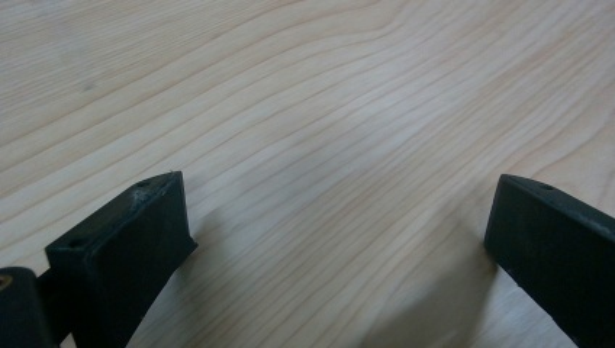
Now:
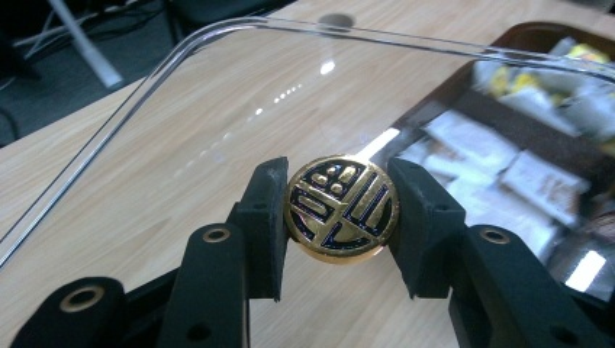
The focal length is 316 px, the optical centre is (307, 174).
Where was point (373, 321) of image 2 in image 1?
out of view
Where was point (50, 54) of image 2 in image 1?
out of view
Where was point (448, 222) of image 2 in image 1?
on the gripper
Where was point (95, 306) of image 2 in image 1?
on the gripper
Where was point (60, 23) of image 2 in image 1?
out of view
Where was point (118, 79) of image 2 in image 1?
out of view
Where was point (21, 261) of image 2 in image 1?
out of view
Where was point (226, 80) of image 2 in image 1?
out of view
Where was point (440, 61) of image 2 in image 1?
out of view
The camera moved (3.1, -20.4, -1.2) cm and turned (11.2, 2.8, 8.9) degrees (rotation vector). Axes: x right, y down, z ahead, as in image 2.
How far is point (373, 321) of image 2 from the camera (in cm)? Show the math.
In image 1: out of view, so can't triangulate
Estimated depth ≈ 20.6 cm
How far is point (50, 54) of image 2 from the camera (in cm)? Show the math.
In image 1: out of view, so can't triangulate
Estimated depth ≈ 152.8 cm
